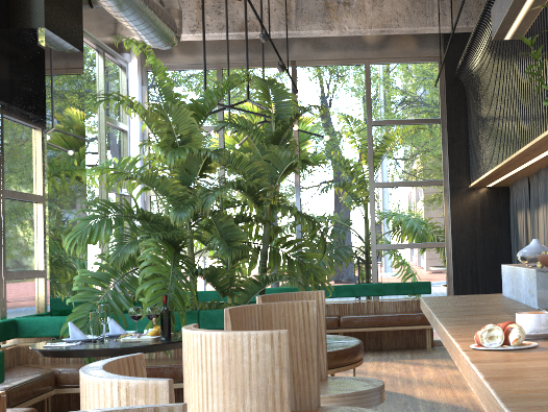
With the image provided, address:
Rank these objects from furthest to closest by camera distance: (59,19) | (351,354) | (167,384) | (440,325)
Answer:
(59,19) → (351,354) → (440,325) → (167,384)

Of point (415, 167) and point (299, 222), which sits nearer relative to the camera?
point (299, 222)

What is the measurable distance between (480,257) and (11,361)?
6049 millimetres

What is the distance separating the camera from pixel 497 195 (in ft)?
38.3

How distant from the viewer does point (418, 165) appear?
12.0 m

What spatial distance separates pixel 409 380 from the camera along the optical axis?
8.95 meters

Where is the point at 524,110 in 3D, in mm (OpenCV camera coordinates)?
(1993, -770, 7202)

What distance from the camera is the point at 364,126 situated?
12.1m

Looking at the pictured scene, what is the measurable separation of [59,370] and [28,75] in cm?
252

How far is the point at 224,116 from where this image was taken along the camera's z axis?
40.5 ft

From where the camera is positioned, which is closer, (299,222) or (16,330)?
(16,330)

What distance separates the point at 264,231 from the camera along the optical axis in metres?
8.67

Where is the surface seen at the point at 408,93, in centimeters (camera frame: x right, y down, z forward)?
(177, -149, 1208)

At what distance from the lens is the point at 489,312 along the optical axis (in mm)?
3368

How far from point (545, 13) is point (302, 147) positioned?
628 centimetres

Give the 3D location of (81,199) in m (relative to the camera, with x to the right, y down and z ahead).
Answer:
(-1.76, -0.06, 9.03)

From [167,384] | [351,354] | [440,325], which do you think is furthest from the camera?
[351,354]

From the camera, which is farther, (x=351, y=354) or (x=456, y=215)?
(x=456, y=215)

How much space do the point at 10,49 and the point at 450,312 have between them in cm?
583

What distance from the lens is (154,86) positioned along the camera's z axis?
12473 millimetres

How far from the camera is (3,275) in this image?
8168mm

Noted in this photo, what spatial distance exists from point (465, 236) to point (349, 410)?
857cm

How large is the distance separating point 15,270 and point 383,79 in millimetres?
5776
